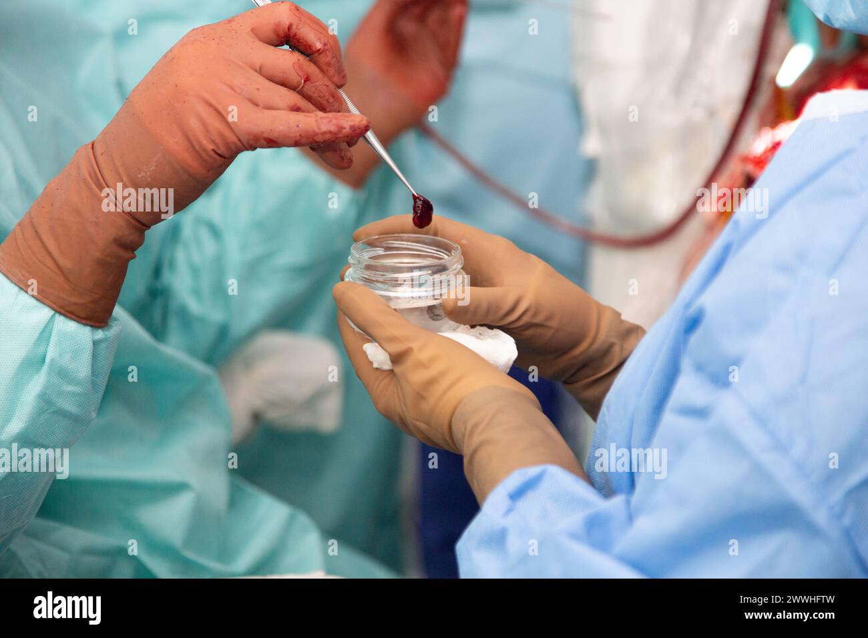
depth to the beige surgical glove at pixel (x=533, y=309): 70.9cm
camera depth of the glass specimen jar at pixel (x=411, y=275): 67.0cm
greater camera distance (the white gauze at pixel (x=468, y=338), the spot at (x=657, y=257)): the spot at (x=657, y=257)
farther of the spot at (x=686, y=55) and the spot at (x=95, y=226): the spot at (x=686, y=55)
estimated 3D distance, the glass specimen jar at pixel (x=411, y=275) to the beige surgical glove at pixel (x=533, y=309): 8.6cm
range to the spot at (x=67, y=407): 67.2cm
the white gauze at pixel (x=468, y=338) → the spot at (x=67, y=407) length: 23.8cm
the spot at (x=95, y=226) ↔ the spot at (x=657, y=257) distance: 50.7cm
